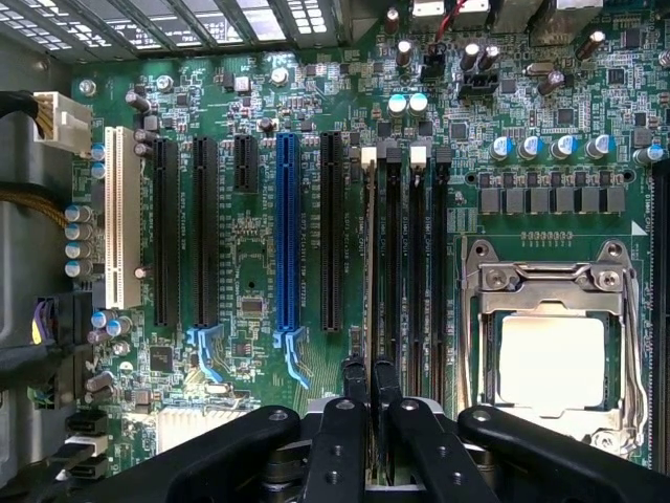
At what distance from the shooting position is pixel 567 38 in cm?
17.6

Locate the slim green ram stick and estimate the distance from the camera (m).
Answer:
(367, 271), 0.186 m

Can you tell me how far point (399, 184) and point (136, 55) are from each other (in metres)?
0.145

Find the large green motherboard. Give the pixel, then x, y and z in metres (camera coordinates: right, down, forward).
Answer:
(257,267), at (-0.037, 0.006, 0.200)

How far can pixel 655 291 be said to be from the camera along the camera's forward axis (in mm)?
177

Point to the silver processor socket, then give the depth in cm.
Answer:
(551, 362), 17.6 cm

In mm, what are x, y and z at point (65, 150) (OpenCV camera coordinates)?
(-132, -52, 200)

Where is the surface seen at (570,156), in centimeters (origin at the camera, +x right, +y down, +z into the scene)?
(10.4, -4.4, 18.1)

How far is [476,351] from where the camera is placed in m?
0.184

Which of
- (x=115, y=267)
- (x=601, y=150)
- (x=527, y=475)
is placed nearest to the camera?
(x=527, y=475)

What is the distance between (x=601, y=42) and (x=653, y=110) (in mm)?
39

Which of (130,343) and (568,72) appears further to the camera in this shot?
(130,343)

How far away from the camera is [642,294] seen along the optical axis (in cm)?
17.7

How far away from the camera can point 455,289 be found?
187 mm

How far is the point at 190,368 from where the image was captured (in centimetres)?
20.5

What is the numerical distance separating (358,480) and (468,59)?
0.172m

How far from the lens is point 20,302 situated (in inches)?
7.46

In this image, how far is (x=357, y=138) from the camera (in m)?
0.193

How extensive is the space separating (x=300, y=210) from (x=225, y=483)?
13.2cm

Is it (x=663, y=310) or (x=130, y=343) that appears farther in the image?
(x=130, y=343)
